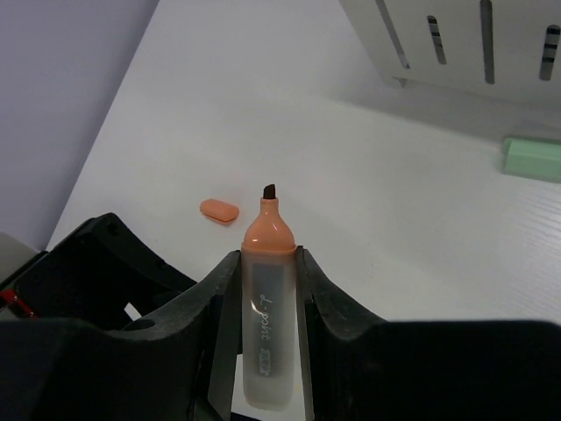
**Question:** Which is further off, the spot at pixel (x=455, y=245) or the counter at pixel (x=351, y=193)?
**Answer:** the counter at pixel (x=351, y=193)

**Question:** What is the distance between the camera and the orange cap at pixel (x=220, y=210)? (Unit: m)
**Answer:** 0.370 m

**Question:** Compare the depth of the spot at pixel (x=177, y=212) and the green stub at pixel (x=533, y=159); which is closer to the camera?
**Answer:** the green stub at pixel (x=533, y=159)

**Question:** Which sits further from the lens, the spot at pixel (x=458, y=37) or the spot at pixel (x=393, y=57)?
**Answer:** the spot at pixel (x=393, y=57)

**Question:** The spot at pixel (x=401, y=193) — depth? (Unit: m)
**Answer:** 0.285 m

**Question:** Along the viewing direction, how far away is the spot at pixel (x=144, y=128)? (Unit: m)
**Answer:** 0.515 m

**Question:** Estimate the distance between the camera and the spot at pixel (x=440, y=203). (Unit: m)
**Answer:** 0.267 m

